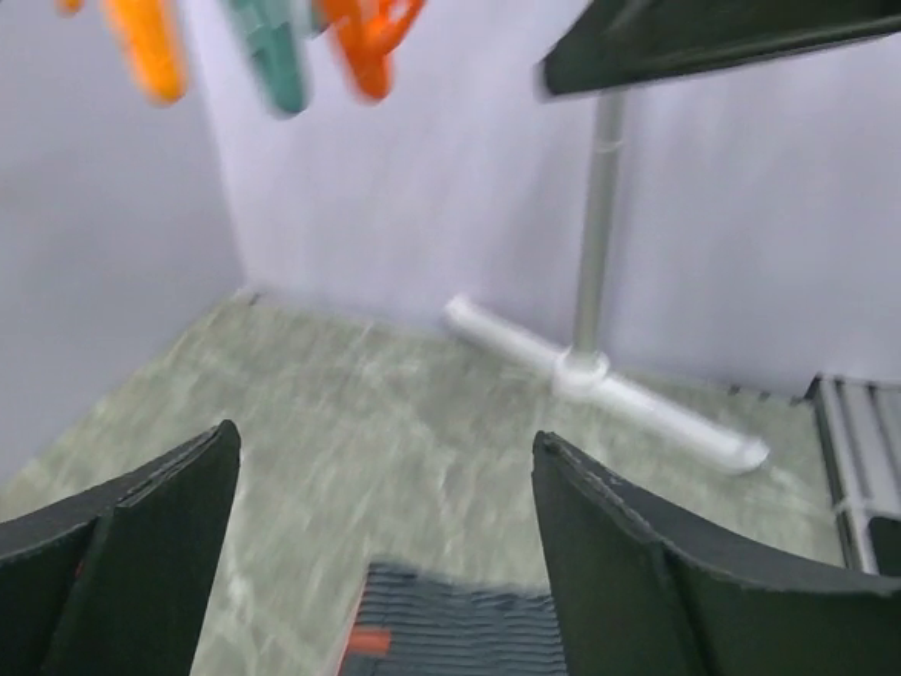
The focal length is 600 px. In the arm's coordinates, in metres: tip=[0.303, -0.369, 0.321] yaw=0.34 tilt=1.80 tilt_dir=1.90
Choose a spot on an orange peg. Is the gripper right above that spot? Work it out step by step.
Orange peg: pixel (145, 26)
Spot straight below the gripper: below the image
Gap right in the image ~ -0.085 m
Gap up in the image ~ 0.132 m
Image right, in the arm's axes = (cos(yaw), sin(yaw)) = (cos(0.34), sin(0.34)) = (0.943, 0.333)
Image up, in the arm's axes = (-sin(yaw), cos(yaw)) = (-0.333, 0.943)
Move = gap right * image right + gap up * image up = -0.085 * (0.943, 0.333) + 0.132 * (-0.333, 0.943) = (-0.124, 0.096) m
New position = tip + move = (0.303, -0.369) + (-0.124, 0.096) = (0.179, -0.273) m
Distance to move = sqrt((-0.124)**2 + 0.096**2) = 0.157 m
Lined up (within 0.02 m)? 0.157 >= 0.02, so no
